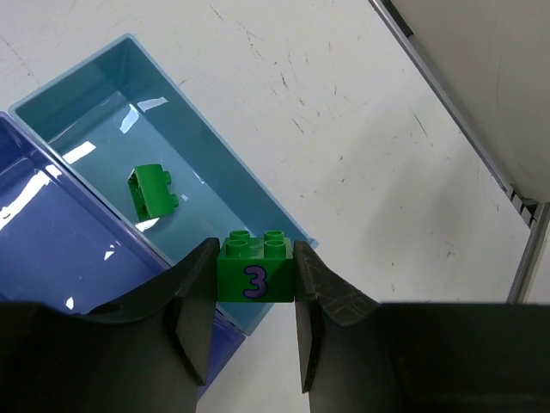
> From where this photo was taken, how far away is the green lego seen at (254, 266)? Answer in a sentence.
The camera sees the green lego seen at (254, 266) at a depth of 0.135 m.
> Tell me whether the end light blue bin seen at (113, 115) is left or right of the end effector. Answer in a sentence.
To grasp the end light blue bin seen at (113, 115), the jaws have to slide left.
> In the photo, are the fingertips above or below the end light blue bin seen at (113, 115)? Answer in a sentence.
The fingertips appear below the end light blue bin seen at (113, 115) in the photo.
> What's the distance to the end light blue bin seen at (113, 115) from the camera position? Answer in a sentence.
The end light blue bin seen at (113, 115) appears at a camera distance of 0.238 m.
